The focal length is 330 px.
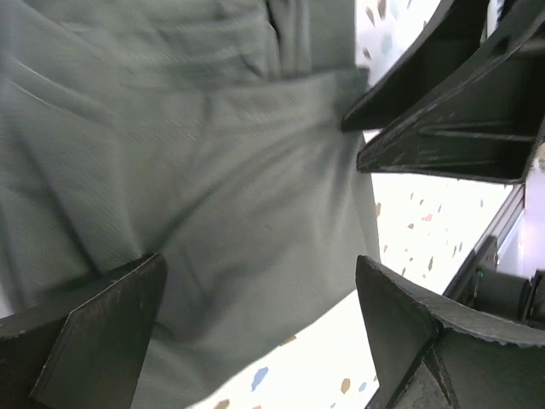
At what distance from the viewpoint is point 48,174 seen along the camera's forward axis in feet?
0.393

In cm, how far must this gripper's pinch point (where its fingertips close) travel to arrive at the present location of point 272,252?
3.8

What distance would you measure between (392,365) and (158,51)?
154mm

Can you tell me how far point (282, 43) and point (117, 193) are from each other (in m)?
0.125

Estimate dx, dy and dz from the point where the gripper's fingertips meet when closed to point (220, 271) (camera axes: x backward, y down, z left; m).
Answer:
(-0.019, 0.008, 0.021)

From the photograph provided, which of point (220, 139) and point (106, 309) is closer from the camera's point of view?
point (106, 309)

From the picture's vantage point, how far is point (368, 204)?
248 millimetres

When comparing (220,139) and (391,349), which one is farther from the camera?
(220,139)

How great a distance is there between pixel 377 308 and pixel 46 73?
0.147 m

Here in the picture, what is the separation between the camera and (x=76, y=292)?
3.83 inches

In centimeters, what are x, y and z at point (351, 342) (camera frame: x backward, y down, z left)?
(-28.7, 11.8, -6.4)

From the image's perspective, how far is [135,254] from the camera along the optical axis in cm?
13.6

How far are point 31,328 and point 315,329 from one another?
208mm

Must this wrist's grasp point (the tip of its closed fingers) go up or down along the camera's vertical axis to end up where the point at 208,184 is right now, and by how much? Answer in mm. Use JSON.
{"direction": "up", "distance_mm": 35}

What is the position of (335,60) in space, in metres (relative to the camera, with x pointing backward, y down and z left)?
(-0.223, -0.099, -0.038)

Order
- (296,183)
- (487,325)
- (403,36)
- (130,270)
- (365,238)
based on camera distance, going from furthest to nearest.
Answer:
(403,36)
(365,238)
(296,183)
(130,270)
(487,325)

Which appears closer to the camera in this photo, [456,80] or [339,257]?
[456,80]

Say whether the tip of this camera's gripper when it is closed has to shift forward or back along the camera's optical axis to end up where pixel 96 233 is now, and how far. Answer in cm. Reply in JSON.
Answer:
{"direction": "back", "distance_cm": 2.1}

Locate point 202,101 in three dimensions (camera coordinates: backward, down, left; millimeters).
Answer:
(-159, -51, 36)

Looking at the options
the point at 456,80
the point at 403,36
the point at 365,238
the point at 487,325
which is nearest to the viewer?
the point at 487,325

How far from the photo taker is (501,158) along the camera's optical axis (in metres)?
0.167

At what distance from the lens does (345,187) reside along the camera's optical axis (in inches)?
9.05

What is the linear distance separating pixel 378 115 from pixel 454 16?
6.7cm

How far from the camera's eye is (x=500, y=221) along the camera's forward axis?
22.17 inches

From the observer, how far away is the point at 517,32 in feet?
0.429

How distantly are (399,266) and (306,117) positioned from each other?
0.204 m

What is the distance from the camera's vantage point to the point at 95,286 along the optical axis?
0.102 m
